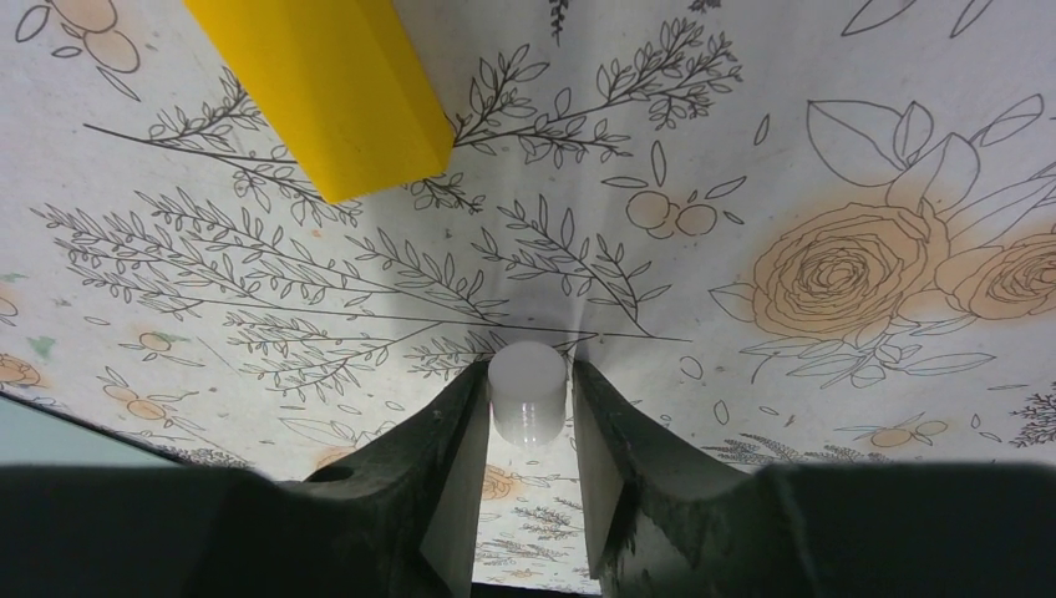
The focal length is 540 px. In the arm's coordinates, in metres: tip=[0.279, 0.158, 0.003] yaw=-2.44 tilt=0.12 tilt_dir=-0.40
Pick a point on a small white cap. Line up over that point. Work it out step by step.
Small white cap: pixel (526, 370)
Where the gripper would land: (530, 371)
Error right in the picture ≈ 0.000 m
Error up in the picture ≈ 0.013 m
Picture right, in the arm's axes = (cos(yaw), sin(yaw)) = (cos(-2.44), sin(-2.44)) = (-0.764, -0.645)
Picture up, in the arm's axes = (-sin(yaw), cos(yaw)) = (0.645, -0.764)
Move = error right × picture right + error up × picture up = 0.000 × (-0.764, -0.645) + 0.013 × (0.645, -0.764) = (0.008, -0.010) m
New position = tip + move = (0.279, 0.158) + (0.008, -0.010) = (0.287, 0.148) m
Length of the move = √(0.008² + (-0.010)²) = 0.013 m
Lined up already (within 0.02 m)? 0.013 < 0.02, so yes
